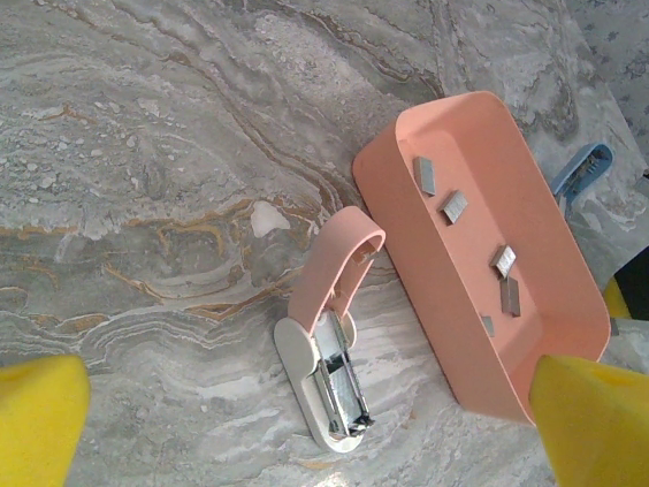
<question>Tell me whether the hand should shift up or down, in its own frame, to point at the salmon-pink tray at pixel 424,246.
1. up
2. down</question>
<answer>2. down</answer>
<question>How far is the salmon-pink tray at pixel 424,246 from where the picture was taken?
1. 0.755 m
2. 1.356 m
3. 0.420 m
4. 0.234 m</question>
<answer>4. 0.234 m</answer>
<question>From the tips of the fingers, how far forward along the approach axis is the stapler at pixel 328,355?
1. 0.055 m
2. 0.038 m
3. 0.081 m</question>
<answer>3. 0.081 m</answer>
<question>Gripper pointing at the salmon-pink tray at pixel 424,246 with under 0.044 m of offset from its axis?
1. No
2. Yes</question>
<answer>1. No</answer>
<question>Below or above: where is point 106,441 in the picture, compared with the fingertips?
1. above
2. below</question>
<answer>2. below</answer>
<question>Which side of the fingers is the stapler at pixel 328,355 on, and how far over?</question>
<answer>right: 0.009 m</answer>
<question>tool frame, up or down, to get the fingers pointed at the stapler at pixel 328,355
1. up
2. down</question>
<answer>2. down</answer>
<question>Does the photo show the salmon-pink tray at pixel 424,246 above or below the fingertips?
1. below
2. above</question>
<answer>2. above</answer>
